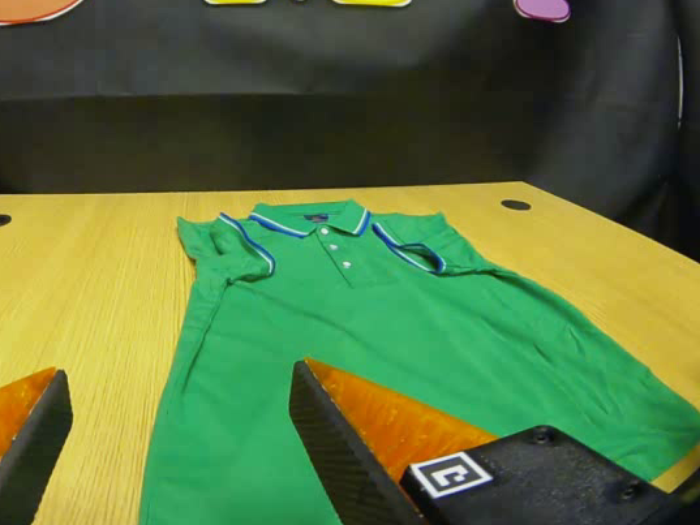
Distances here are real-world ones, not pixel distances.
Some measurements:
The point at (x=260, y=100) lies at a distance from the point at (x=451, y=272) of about 38.9 cm.
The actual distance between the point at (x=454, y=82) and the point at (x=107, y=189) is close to 63.1 cm.
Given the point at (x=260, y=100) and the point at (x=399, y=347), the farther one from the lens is the point at (x=260, y=100).
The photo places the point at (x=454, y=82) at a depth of 67.7 cm.
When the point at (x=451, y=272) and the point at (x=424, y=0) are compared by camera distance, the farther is the point at (x=424, y=0).
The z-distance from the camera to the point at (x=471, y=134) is 74.0 cm.
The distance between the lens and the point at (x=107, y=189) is 54.9 cm.
